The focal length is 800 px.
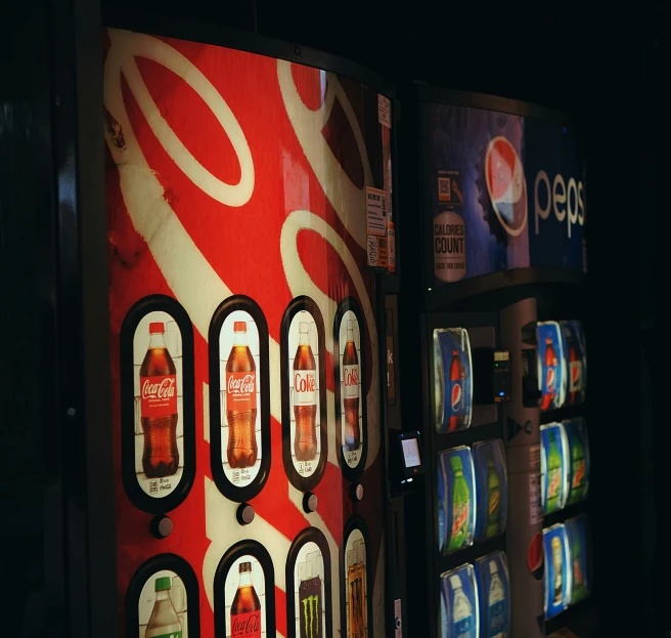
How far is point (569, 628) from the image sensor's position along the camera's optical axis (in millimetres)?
3828

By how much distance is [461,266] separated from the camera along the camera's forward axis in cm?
308

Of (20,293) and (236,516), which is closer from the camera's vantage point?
(20,293)

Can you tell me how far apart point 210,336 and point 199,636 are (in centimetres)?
73

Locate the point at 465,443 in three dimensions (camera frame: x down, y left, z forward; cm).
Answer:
(49, -51, 312)

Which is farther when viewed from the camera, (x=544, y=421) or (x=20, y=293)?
(x=544, y=421)

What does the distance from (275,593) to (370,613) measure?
0.48m

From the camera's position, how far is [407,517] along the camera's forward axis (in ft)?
9.84

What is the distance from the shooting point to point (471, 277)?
3107 mm

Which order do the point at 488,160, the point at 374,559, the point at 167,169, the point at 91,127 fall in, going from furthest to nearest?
1. the point at 488,160
2. the point at 374,559
3. the point at 167,169
4. the point at 91,127

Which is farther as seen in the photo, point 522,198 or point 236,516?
point 522,198

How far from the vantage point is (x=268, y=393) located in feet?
6.88

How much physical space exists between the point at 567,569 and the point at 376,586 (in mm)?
1706

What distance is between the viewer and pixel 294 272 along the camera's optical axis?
2.17 m

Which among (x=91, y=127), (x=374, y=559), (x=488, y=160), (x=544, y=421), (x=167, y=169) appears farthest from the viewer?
(x=544, y=421)

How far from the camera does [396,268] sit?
108 inches

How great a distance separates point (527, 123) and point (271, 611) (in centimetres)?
232

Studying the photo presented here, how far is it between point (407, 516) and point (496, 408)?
598 millimetres

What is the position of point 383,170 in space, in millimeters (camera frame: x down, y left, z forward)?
(-478, -153, 2584)

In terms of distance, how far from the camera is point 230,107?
2023mm

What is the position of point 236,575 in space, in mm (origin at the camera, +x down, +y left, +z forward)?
(641, 247, 2008)

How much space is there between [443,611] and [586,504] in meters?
1.37

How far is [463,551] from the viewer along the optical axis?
10.2ft
